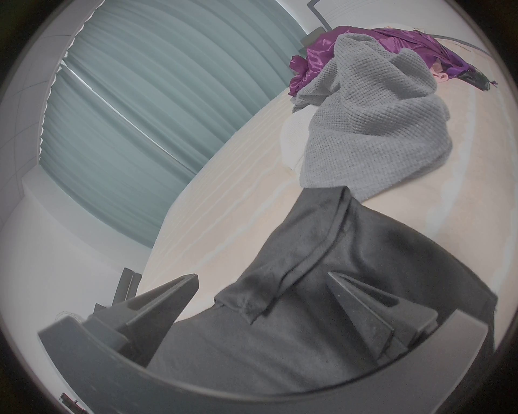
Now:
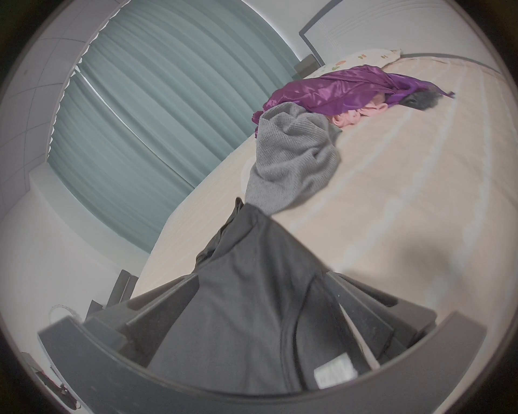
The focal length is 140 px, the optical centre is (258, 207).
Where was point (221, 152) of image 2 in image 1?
[225, 135]
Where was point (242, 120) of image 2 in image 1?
[247, 99]
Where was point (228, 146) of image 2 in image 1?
[232, 128]
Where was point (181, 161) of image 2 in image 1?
[180, 146]
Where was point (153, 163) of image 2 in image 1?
[149, 152]
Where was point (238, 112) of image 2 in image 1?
[242, 90]
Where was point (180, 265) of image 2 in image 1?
hidden
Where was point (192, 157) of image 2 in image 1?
[192, 142]
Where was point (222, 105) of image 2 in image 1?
[225, 83]
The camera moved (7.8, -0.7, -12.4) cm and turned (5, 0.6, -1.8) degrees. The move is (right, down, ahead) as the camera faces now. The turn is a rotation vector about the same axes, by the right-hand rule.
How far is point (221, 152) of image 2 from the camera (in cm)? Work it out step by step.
Match in image 1: (225, 135)
Lens distortion: too large to triangulate
Estimated depth ≈ 137.4 cm
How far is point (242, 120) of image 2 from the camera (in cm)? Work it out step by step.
Match in image 1: (247, 99)
Lens distortion: too large to triangulate
Estimated depth ≈ 123.8 cm
